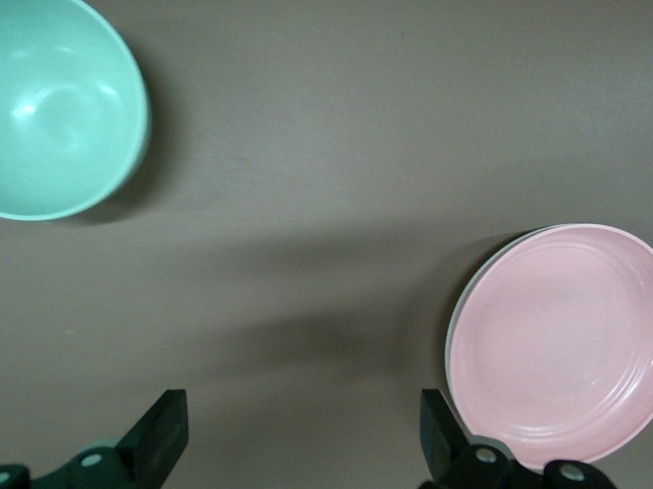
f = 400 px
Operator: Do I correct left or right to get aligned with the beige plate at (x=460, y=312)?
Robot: Right for the beige plate at (x=460, y=312).
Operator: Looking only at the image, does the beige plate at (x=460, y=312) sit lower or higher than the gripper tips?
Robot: The beige plate at (x=460, y=312) is higher in the image.
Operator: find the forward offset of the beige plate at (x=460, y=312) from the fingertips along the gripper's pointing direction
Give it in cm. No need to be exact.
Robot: About 13 centimetres, forward only.
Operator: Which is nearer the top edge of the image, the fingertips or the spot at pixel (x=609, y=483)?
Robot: The fingertips are nearer the top of the image than the spot at pixel (x=609, y=483).
